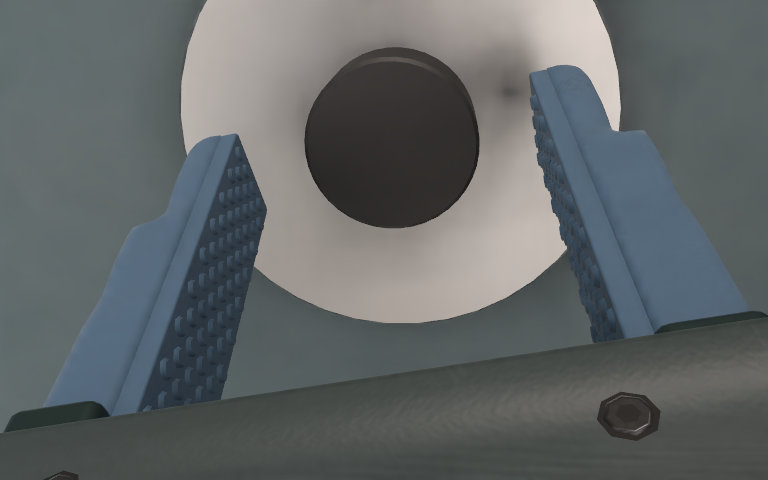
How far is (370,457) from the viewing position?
0.200 feet

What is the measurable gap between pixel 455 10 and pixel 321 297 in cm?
7.9

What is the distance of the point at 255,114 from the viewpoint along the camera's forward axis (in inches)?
6.93

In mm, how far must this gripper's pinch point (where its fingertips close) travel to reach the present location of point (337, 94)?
16

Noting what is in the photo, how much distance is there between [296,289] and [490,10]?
84 mm

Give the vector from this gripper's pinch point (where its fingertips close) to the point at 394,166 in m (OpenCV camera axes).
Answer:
(0.001, 0.004, 0.008)

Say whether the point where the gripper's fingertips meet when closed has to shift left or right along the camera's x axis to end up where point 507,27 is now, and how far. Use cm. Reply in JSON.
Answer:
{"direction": "right", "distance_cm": 2.7}

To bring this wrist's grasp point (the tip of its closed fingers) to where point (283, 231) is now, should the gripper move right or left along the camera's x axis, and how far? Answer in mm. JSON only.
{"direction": "left", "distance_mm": 27}

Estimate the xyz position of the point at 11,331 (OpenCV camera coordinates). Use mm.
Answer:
(-109, 27, 215)

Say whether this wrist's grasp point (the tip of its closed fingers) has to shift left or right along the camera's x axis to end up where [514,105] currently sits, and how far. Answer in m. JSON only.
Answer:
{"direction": "right", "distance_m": 0.029}

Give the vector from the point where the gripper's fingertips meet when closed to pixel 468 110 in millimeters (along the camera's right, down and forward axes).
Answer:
(17, -8, 2)

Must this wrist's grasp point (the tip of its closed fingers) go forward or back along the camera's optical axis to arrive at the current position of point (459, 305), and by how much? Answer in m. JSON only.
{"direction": "forward", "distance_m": 0.039}

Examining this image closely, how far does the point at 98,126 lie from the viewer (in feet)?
0.62

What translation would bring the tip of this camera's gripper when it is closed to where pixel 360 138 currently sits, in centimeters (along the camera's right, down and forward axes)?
(-0.6, -0.2, 0.6)

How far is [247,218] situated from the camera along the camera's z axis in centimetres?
14.6

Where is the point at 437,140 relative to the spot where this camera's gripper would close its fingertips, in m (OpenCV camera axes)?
(0.010, -0.002, 0.005)

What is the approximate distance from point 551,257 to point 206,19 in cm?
10.1

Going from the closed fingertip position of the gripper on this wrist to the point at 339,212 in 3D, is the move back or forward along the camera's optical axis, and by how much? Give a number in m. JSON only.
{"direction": "forward", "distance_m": 0.032}

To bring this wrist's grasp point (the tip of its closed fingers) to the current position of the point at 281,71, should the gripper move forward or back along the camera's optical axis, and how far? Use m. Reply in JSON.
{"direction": "forward", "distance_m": 0.020}

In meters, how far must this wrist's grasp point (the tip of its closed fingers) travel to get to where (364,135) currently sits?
0.009
